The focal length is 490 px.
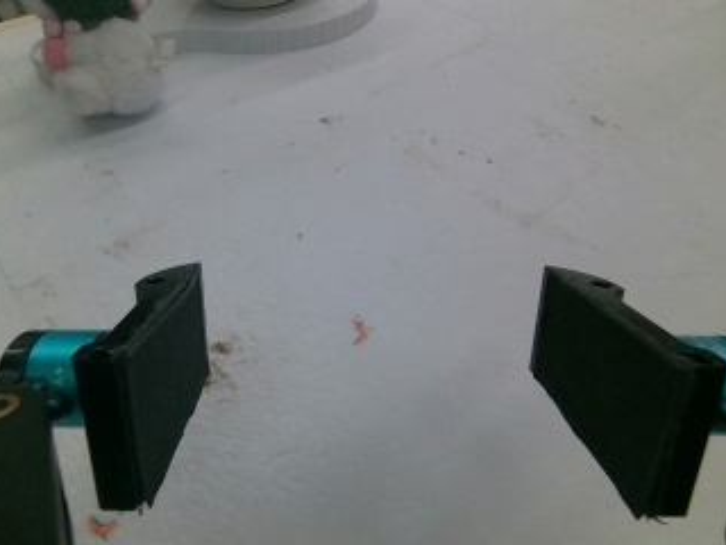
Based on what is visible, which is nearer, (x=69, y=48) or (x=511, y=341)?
(x=511, y=341)

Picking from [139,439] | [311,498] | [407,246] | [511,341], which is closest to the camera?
[139,439]

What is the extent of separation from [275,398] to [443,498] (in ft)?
0.19

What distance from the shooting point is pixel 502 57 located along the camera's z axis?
1.048 feet

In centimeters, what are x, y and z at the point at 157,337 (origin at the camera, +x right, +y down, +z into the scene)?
(-3.3, 1.0, 7.7)

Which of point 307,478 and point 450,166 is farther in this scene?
point 450,166

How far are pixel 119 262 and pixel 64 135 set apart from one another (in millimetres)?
108

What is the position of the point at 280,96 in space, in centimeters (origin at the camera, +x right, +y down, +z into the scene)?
(-4.8, -10.2, 28.2)

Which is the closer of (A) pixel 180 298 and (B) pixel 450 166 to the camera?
(A) pixel 180 298

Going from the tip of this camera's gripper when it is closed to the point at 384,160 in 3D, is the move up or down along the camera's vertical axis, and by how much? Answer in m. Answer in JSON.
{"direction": "up", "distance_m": 0.063}

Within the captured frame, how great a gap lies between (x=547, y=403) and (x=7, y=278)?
0.676 ft

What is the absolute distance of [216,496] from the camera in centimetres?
13.8

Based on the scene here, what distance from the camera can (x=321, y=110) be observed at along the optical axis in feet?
0.90

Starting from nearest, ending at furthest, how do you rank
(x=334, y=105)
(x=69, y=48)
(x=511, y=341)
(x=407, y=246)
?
(x=511, y=341), (x=407, y=246), (x=69, y=48), (x=334, y=105)

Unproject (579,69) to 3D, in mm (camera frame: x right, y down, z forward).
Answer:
(132, -124, 311)

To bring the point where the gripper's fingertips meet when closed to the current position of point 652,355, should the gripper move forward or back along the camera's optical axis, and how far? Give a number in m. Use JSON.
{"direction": "back", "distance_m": 0.038}

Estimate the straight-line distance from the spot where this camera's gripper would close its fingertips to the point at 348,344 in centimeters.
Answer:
6.2

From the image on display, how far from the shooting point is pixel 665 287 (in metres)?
0.20

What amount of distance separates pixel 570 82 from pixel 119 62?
0.25 meters

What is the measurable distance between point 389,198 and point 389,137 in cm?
4.9

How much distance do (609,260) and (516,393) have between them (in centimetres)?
7.8

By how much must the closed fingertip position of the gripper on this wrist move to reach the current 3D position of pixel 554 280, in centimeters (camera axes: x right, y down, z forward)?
(3.8, -0.6, -1.3)

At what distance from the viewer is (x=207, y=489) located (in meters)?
0.14

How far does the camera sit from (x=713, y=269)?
205mm

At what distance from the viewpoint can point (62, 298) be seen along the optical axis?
0.18 meters

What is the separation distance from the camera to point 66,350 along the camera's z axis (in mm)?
75

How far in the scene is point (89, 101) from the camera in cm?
23.3
